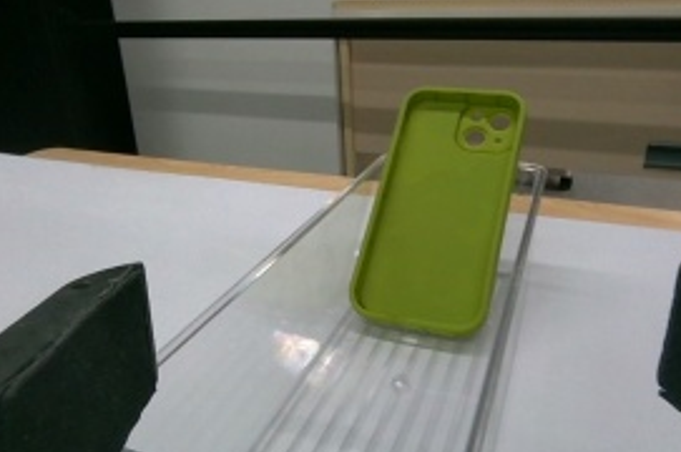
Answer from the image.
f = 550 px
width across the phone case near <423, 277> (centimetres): 7.4
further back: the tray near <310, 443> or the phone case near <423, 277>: phone case
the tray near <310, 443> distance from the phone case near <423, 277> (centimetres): 11.2
